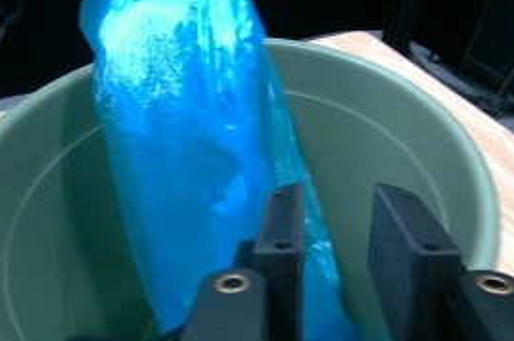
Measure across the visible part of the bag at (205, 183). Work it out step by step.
True size ≈ 8.1 cm
Opposite edges: (121, 208), (300, 157)
Size in the image = √((300 - 121)² + (208 - 157)²) = 186 px
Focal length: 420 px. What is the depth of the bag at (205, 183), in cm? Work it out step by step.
Distance from the camera = focal length · true size / size in the image = 420 · 8.1 / 186 = 18.3 cm
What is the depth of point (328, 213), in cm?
27.6
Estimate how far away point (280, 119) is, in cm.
18.6
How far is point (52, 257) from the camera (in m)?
0.206
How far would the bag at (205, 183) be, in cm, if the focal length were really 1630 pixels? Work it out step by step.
Distance from the camera = focal length · true size / size in the image = 1630 · 8.1 / 186 = 71.0 cm
